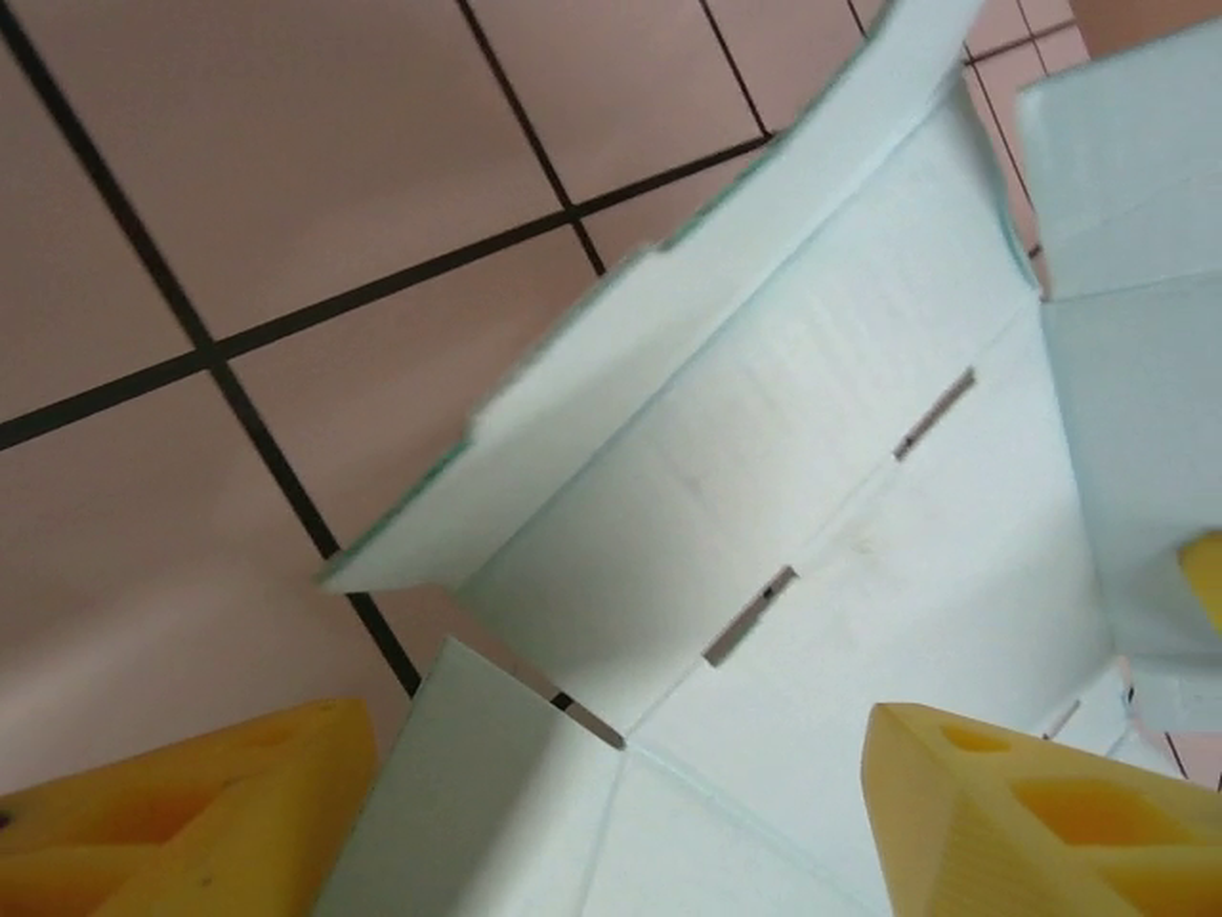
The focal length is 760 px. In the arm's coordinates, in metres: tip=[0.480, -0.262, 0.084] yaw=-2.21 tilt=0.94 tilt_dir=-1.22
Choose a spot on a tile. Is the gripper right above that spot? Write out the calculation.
Tile: at (302, 151)
Spot straight below the gripper: (394, 715)
Error right in the image ≈ -0.033 m
Error up in the image ≈ 0.114 m
Image right, in the arm's axes = (cos(yaw), sin(yaw)) = (cos(-2.21), sin(-2.21)) = (-0.597, -0.803)
Image up, in the arm's axes = (-sin(yaw), cos(yaw)) = (0.803, -0.597)
Move = error right × image right + error up × image up = -0.033 × (-0.597, -0.803) + 0.114 × (0.803, -0.597) = (0.111, -0.042) m
Goal = tip + move = (0.480, -0.262) + (0.111, -0.042) = (0.591, -0.304) m
Distance to move = √(0.111² + (-0.042)²) = 0.119 m
Lined up (within 0.02 m)? 0.119 ≥ 0.02, so no
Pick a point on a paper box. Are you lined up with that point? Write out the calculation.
Paper box: at (774, 497)
Spot straight below the gripper: (394, 715)
Error right in the image ≈ 0.024 m
Error up in the image ≈ 0.033 m
Image right, in the arm's axes = (cos(yaw), sin(yaw)) = (cos(-2.21), sin(-2.21)) = (-0.597, -0.803)
Image up, in the arm's axes = (-sin(yaw), cos(yaw)) = (0.803, -0.597)
Move = error right × image right + error up × image up = 0.024 × (-0.597, -0.803) + 0.033 × (0.803, -0.597) = (0.012, -0.039) m
Goal = tip + move = (0.480, -0.262) + (0.012, -0.039) = (0.492, -0.301) m
Distance to move = √(0.012² + (-0.039)²) = 0.041 m
Lined up (within 0.02 m)? 0.041 ≥ 0.02, so no
